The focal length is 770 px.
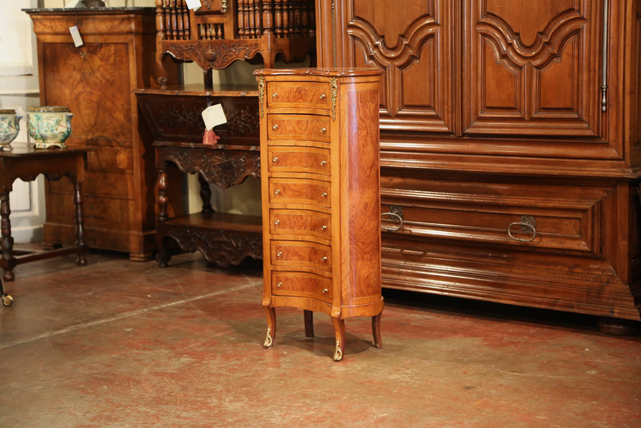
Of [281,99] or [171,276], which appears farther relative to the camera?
[171,276]

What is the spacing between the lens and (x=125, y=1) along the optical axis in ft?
18.9

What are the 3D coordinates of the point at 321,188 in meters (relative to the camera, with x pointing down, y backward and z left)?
(-0.11, -3.19, 0.00)

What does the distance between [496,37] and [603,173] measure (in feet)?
2.64

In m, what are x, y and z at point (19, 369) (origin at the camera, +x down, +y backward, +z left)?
(0.65, -3.25, 1.27)

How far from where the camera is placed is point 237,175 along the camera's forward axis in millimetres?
4656

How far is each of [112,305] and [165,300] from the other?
0.29m

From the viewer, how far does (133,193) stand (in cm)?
523

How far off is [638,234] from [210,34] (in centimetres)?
267

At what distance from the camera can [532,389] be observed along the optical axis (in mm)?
2877

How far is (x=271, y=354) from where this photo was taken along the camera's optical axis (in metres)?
3.35

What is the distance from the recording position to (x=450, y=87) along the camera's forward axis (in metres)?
3.79

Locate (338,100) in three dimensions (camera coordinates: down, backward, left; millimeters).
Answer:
(-451, -3055, -70)

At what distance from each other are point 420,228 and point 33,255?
2520mm

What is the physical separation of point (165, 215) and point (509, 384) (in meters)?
2.82

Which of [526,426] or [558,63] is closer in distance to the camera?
[526,426]

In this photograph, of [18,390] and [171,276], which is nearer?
[18,390]

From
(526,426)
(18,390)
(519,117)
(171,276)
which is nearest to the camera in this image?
(526,426)

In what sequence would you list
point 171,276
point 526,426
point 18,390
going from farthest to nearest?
point 171,276
point 18,390
point 526,426

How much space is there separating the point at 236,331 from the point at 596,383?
1.64 meters

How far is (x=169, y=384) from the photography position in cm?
304

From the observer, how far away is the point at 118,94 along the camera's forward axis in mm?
5172

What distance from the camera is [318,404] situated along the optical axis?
280 centimetres
